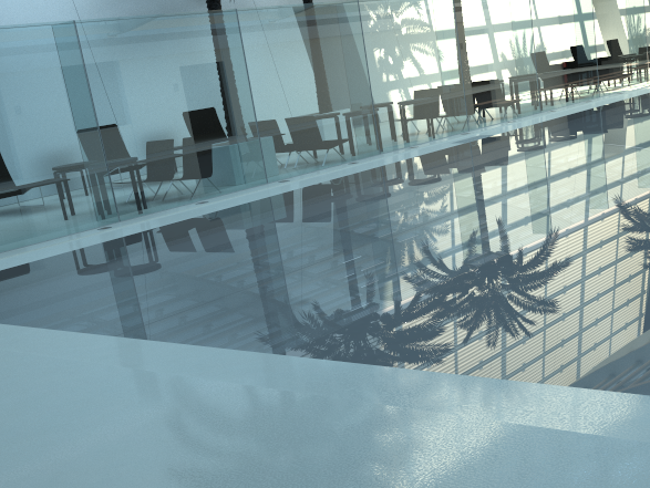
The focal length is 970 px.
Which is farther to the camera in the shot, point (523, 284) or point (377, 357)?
point (523, 284)

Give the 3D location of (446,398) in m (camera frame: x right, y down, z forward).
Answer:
(0.60, 0.76, 4.67)

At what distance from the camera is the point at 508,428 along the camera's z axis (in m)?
4.10

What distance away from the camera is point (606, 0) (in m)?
23.8

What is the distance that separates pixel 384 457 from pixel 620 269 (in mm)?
3371

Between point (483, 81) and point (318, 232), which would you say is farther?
point (483, 81)

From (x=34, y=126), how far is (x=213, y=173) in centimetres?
290

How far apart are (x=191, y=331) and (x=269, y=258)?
2464 millimetres

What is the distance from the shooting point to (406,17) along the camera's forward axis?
59.5 feet

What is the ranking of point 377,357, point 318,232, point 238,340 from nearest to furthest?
point 377,357 → point 238,340 → point 318,232

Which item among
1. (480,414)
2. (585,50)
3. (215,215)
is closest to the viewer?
(480,414)

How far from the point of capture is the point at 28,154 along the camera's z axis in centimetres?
1264

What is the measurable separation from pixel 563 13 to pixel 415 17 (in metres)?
5.51

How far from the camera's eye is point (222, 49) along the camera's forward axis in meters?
15.0

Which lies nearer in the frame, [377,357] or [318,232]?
[377,357]

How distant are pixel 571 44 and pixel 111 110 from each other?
1277 centimetres

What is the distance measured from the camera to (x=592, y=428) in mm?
3989

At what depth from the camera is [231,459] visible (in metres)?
4.28

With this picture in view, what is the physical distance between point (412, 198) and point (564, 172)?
1.98 meters

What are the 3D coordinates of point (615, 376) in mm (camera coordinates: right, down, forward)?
(1431, 651, 4636)

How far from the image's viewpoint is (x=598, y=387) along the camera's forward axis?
4524mm

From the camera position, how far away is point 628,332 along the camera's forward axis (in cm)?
529

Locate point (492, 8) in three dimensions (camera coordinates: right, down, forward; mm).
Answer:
(3435, -4781, 20175)
